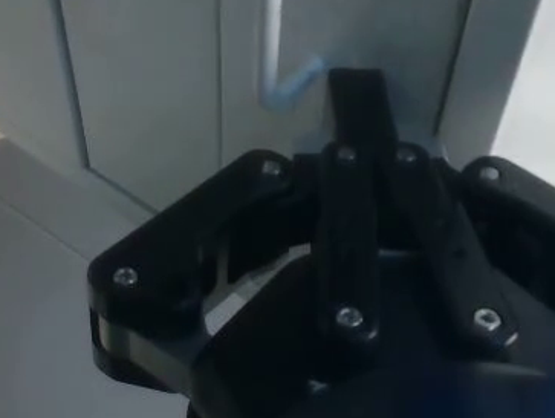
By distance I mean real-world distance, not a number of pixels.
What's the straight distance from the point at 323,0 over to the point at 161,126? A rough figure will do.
Approx. 111 mm
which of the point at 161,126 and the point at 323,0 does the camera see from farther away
The point at 161,126
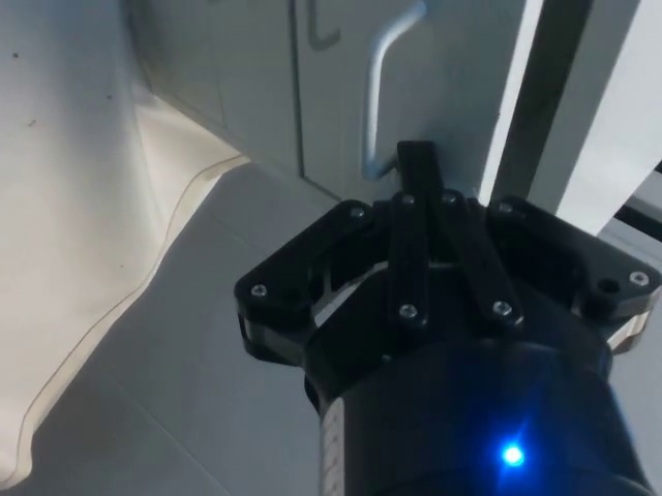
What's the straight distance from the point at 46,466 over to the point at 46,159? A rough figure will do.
Approx. 1064 mm
